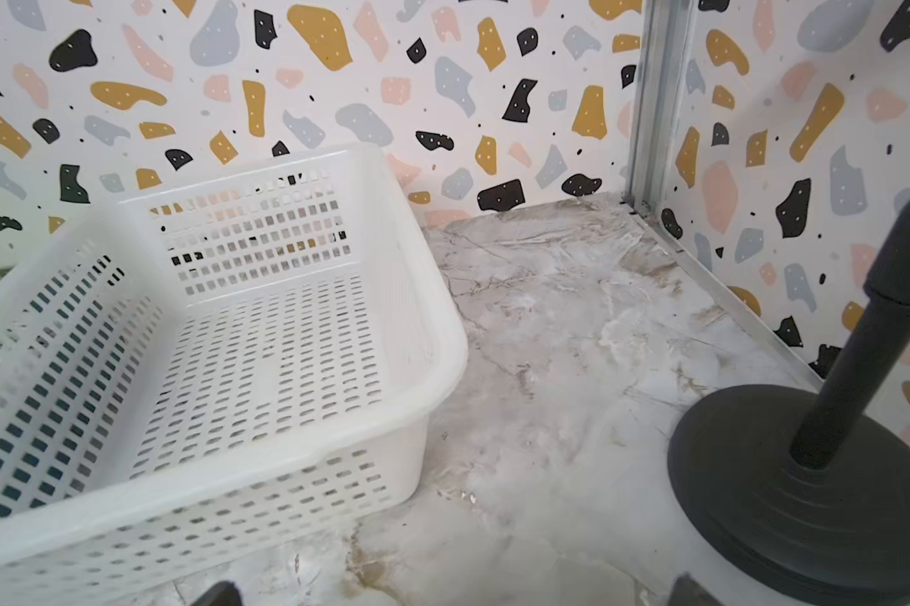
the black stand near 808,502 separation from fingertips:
0.194m.
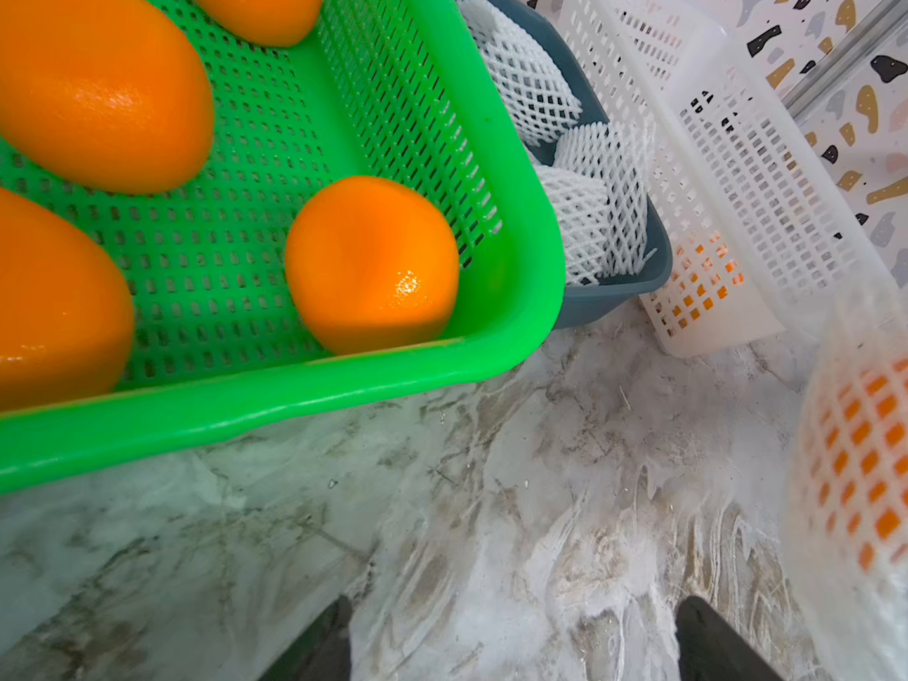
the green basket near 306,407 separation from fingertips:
0.068m.
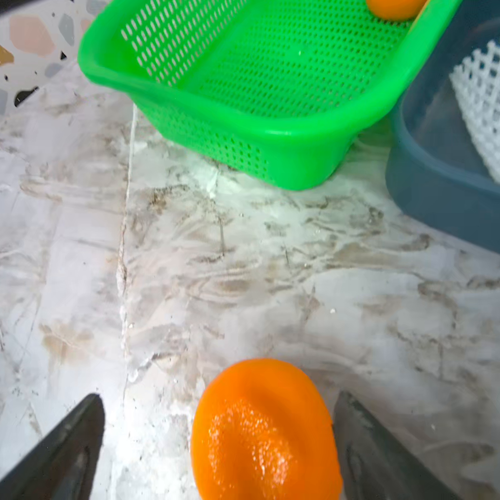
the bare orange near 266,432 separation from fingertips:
0.052m.
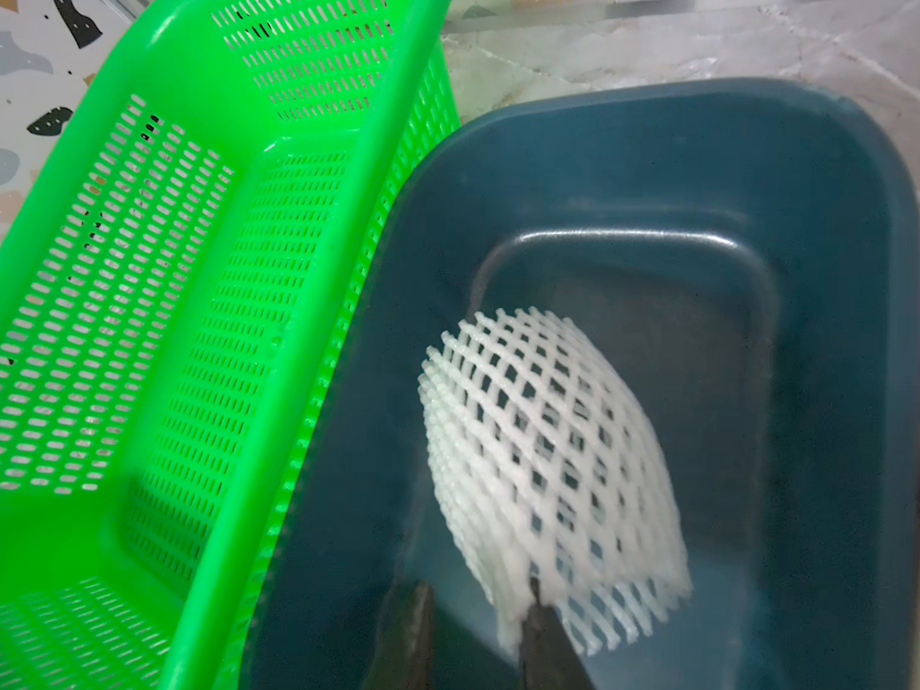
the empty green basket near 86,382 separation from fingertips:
0.311m.
